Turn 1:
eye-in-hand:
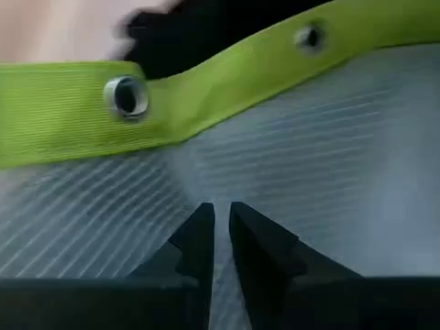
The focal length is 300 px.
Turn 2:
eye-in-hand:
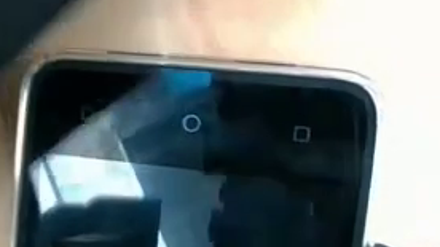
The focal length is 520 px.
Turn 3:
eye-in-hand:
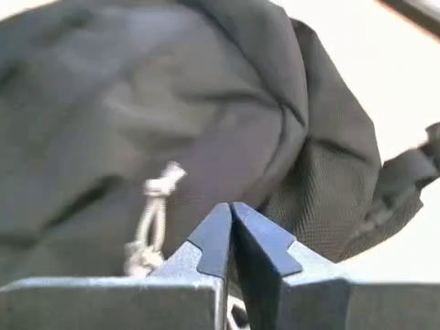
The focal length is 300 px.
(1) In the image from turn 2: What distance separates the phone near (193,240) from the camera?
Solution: It's about 10.1 cm away.
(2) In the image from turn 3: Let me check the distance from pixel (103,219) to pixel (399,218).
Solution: My estimate is 21.6 cm.
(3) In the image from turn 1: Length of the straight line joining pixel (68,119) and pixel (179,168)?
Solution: About 5.3 cm.
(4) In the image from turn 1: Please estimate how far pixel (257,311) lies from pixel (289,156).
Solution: Just about 7.7 cm.
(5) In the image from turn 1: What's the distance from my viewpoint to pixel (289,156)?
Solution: 13.9 cm from the camera.
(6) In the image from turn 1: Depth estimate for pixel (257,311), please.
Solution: 7.8 cm.
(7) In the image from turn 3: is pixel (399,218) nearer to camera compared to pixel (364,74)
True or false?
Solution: True
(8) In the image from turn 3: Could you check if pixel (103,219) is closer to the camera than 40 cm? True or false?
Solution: True
